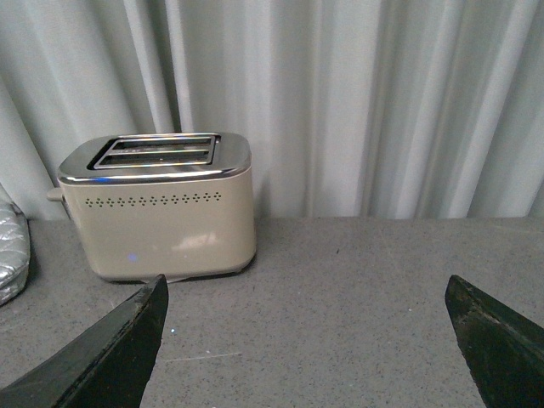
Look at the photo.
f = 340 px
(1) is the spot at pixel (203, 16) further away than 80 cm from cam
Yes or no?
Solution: no
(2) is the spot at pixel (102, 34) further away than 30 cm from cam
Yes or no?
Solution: yes
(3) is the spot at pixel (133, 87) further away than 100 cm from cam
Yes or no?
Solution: no
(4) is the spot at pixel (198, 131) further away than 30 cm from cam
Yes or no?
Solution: yes
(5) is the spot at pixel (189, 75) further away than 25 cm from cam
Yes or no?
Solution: yes
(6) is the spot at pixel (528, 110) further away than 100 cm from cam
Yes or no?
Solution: no
